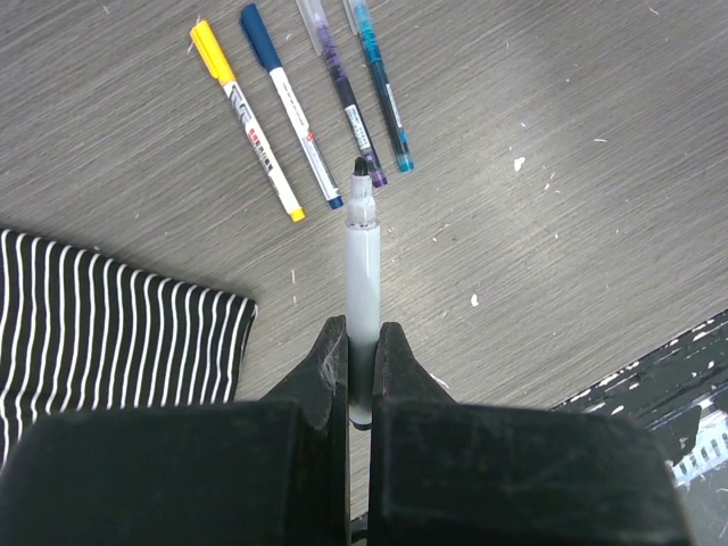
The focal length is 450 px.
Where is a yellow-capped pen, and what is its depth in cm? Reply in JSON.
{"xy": [206, 42], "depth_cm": 28.2}
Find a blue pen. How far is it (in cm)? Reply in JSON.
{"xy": [398, 139], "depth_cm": 30.6}
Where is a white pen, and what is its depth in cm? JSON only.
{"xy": [362, 224], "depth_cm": 10.5}
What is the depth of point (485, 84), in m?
0.314
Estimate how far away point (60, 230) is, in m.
0.304
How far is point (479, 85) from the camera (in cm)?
31.4
